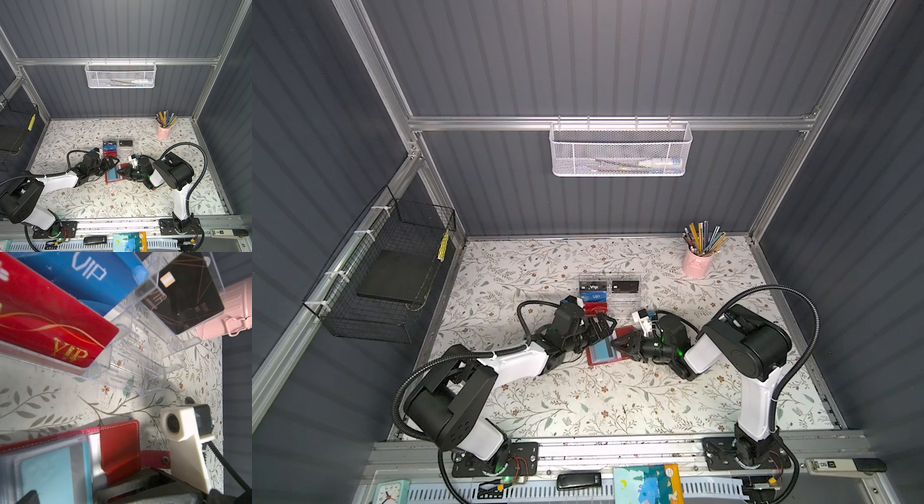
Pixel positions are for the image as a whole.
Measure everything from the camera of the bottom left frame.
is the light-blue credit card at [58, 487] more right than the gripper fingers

nope

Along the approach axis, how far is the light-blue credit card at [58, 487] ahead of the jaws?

approximately 1.2 inches

